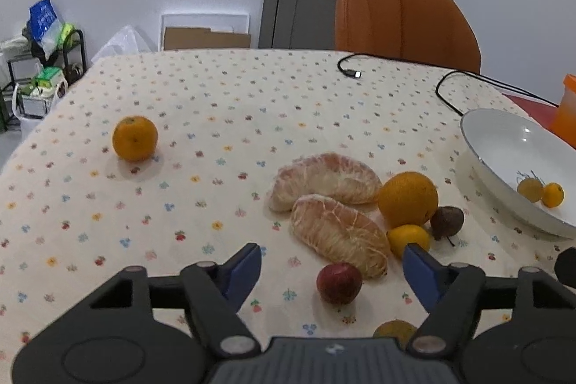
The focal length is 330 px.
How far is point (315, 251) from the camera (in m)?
0.204
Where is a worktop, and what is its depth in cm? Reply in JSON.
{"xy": [232, 106], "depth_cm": 32.2}
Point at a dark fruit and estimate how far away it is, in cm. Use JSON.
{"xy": [447, 222], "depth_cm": 22.3}
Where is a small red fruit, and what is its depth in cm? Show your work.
Pixel: (339, 282)
Edge pixels: (317, 288), (362, 279)
Apparent size = sqrt((362 - 317)**2 + (288 - 279)**2) = 46 px
Physical size ~ 2.5 cm
Depth = focal length * physical size / apparent size = 330 * 2.5 / 46 = 17.9 cm
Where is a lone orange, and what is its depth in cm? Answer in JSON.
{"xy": [135, 137], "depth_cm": 21.7}
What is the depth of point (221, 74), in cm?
38.6
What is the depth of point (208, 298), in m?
0.077
